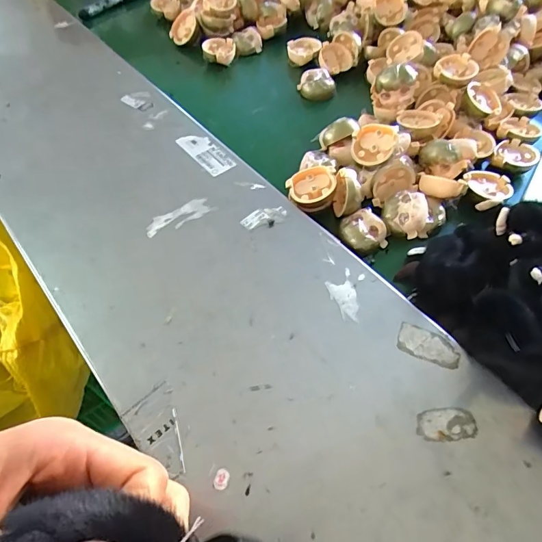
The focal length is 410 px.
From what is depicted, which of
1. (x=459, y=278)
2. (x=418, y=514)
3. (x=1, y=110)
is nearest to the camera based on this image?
(x=418, y=514)

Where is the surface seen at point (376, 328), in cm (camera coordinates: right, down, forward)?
(8.8, 4.8, 34.1)

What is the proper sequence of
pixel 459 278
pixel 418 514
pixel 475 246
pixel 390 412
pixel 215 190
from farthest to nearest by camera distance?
pixel 215 190
pixel 475 246
pixel 459 278
pixel 390 412
pixel 418 514

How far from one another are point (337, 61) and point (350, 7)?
139 millimetres

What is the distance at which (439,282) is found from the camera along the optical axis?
1.172 ft

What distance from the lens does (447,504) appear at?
0.27m

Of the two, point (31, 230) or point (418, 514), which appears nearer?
point (418, 514)

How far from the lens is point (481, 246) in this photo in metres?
0.39

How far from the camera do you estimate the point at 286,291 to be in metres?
0.36

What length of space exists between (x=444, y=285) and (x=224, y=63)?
462mm

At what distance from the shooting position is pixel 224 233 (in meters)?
0.40

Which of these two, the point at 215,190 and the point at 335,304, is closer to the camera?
the point at 335,304

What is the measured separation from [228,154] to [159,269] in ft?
0.55

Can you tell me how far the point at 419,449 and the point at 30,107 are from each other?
1.842 feet

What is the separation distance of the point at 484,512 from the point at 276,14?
700 mm

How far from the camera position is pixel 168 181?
0.43 m

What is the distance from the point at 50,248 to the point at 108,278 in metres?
0.07

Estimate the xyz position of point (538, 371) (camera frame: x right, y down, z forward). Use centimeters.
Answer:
(19.6, 7.4, 30.0)

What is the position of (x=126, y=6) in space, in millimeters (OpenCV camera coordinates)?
(-250, -459, 709)

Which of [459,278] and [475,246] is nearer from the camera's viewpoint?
[459,278]

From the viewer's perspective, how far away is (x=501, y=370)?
315 mm

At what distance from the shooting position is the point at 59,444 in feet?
0.55

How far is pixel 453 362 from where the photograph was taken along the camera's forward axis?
324mm
